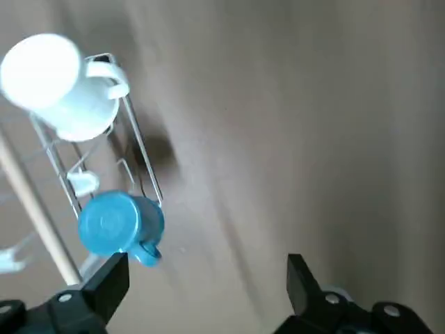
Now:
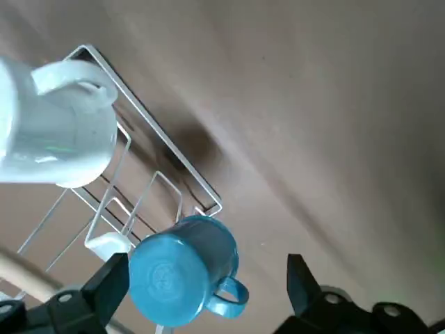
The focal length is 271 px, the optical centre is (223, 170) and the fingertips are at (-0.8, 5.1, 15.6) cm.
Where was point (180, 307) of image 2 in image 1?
[113, 242]
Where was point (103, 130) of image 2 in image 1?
[108, 111]
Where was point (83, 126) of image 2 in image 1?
[98, 103]
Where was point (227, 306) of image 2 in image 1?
[145, 255]
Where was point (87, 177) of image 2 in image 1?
[84, 135]
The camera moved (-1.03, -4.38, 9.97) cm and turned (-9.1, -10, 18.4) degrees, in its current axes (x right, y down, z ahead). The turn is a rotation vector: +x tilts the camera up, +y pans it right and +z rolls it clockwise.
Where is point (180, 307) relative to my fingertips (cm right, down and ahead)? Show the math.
In image 1: (113, 242)
Lens distortion: small
Corrected for the turn = (113, 242) rotated by (9.1, 10, -18.4) degrees = (186, 217)
Shift in y = 217 - 307 = -90 px
Pixels from centre = 217 - 170 = 47 px
Depth = (focal length * move down - pixels from centre * move ahead) / shift = (271 * (-4.38) - 47 * 9.97) / (-90) = (-1186.98 - 468.59) / (-90) = -1655.57 / (-90) = 18.4 cm
Right of the camera = (x - centre x) * depth / focal length = (180 - 223) * 18.4 / 271 = -2.9 cm
Down from the camera = (y - centre y) * depth / focal length = (307 - 170) * 18.4 / 271 = 9.3 cm
From the fingertips = (right, down, depth) - fingertips = (-2.9, 9.3, 18.4) - (-0.8, 5.1, 15.6) = (-2.1, 4.2, 2.8) cm
Would the fingertips close on that exact spot? no
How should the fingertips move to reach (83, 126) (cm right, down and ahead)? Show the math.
In image 1: (98, 103)
Lens distortion: small
Corrected for the turn = (98, 103) rotated by (9.1, 10, -18.4) degrees = (127, 97)
Shift in x = 127 - 83 = 44 px
Pixels from centre = 127 - 223 = -96 px
Depth = (focal length * move right - pixels from centre * move ahead) / shift = (271 * (-1.03) - (-96) * 9.97) / 44 = (-279.13 - (-957.12)) / 44 = 677.99 / 44 = 15.4 cm
Right of the camera = (x - centre x) * depth / focal length = (83 - 223) * 15.4 / 271 = -8.0 cm
Down from the camera = (y - centre y) * depth / focal length = (126 - 170) * 15.4 / 271 = -2.5 cm
From the fingertips = (right, down, depth) - fingertips = (-8.0, -2.5, 15.4) - (-0.8, 5.1, 15.6) = (-7.2, -7.6, -0.2) cm
Would the fingertips close on that exact spot? no
